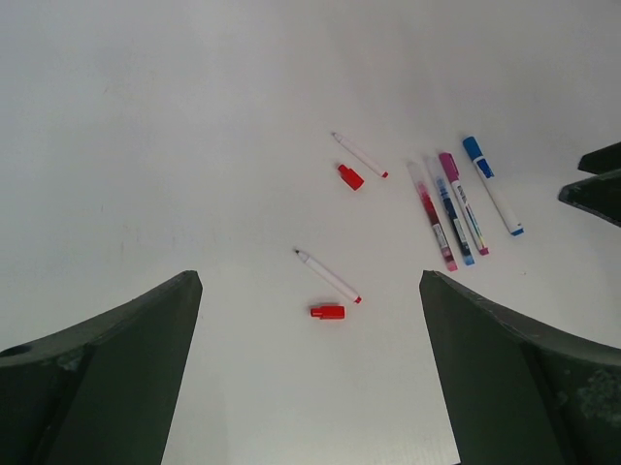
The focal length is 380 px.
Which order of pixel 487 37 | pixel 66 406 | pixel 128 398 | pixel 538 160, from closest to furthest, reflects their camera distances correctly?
pixel 66 406 < pixel 128 398 < pixel 538 160 < pixel 487 37

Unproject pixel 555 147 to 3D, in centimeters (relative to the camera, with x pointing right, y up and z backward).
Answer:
(35.6, 12.6, -55.0)

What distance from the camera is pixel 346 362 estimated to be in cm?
38.3

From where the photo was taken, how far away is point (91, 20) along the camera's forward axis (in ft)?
1.464

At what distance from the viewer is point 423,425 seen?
380 mm

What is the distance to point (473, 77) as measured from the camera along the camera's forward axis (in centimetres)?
55.9

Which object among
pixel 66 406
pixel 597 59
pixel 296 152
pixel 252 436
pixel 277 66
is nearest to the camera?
pixel 66 406

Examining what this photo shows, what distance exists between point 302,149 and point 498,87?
1.099 ft

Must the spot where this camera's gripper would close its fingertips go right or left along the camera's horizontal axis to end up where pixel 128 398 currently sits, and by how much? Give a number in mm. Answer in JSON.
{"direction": "left", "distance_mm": 44}

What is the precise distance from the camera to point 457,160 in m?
0.500

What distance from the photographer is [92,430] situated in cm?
7.8

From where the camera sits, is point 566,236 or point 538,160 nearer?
point 566,236

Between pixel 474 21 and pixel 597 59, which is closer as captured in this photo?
pixel 474 21

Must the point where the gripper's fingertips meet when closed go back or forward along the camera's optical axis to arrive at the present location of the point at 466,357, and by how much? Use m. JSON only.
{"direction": "back", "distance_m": 0.044}

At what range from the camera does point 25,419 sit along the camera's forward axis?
62 millimetres

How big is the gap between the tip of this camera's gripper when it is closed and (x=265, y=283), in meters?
0.248

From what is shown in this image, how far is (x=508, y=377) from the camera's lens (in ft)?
0.271

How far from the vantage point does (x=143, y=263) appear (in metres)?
0.370

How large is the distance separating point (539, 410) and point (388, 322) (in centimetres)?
34.3

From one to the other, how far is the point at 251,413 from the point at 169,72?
1.279ft

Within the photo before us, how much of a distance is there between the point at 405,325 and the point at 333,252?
0.112 meters

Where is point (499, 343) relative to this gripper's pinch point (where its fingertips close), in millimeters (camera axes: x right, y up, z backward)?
(45, -7, 62)

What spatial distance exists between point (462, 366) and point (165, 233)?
0.339 meters

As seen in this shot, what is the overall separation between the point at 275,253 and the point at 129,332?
0.310m

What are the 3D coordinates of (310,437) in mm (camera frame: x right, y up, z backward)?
(-3, -192, -353)

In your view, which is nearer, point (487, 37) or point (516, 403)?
point (516, 403)

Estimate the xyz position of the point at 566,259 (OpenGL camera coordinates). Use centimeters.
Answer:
(32.9, -3.4, -48.7)
